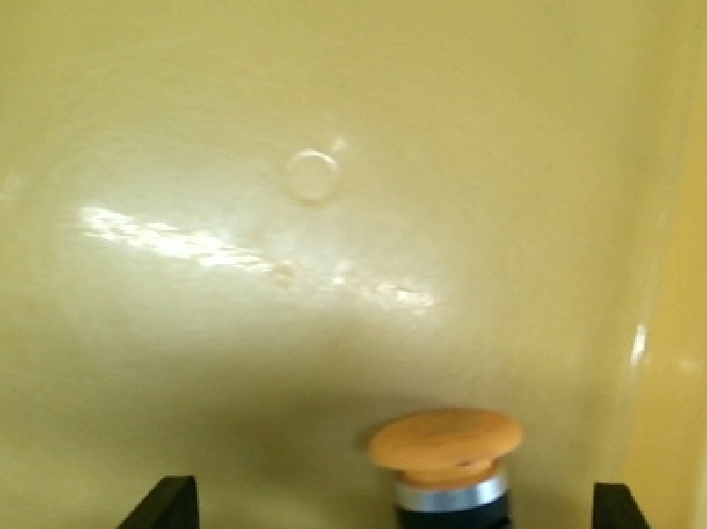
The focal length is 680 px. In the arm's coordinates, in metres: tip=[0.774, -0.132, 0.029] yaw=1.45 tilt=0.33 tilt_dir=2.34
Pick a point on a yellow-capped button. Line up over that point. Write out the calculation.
Yellow-capped button: pixel (449, 515)
Where the gripper would land: (396, 492)
Gap right in the image ~ 0.012 m
Gap up in the image ~ -0.005 m
Image right, in the arm's axes = (cos(yaw), sin(yaw)) = (cos(1.45), sin(1.45)) = (0.121, 0.993)
Image up, in the arm's axes = (-sin(yaw), cos(yaw)) = (-0.993, 0.121)
Move = gap right * image right + gap up * image up = 0.012 * (0.121, 0.993) + (-0.005) * (-0.993, 0.121) = (0.006, 0.011) m
Target = tip + move = (0.774, -0.132) + (0.006, 0.011) = (0.780, -0.121) m
Length of the move = sqrt(0.006**2 + 0.011**2) = 0.013 m
Lined up before the move (within 0.02 m)? 0.013 < 0.02, so yes
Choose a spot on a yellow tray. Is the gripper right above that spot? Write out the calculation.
Yellow tray: pixel (317, 90)
Where the gripper would land: (396, 492)
Gap right in the image ~ -0.020 m
Gap up in the image ~ 0.110 m
Image right, in the arm's axes = (cos(yaw), sin(yaw)) = (cos(1.45), sin(1.45)) = (0.121, 0.993)
Image up, in the arm's axes = (-sin(yaw), cos(yaw)) = (-0.993, 0.121)
Move = gap right * image right + gap up * image up = -0.020 * (0.121, 0.993) + 0.110 * (-0.993, 0.121) = (-0.112, -0.007) m
Target = tip + move = (0.774, -0.132) + (-0.112, -0.007) = (0.662, -0.139) m
Length of the move = sqrt((-0.112)**2 + (-0.007)**2) = 0.112 m
Lined up (within 0.02 m)? 0.112 >= 0.02, so no
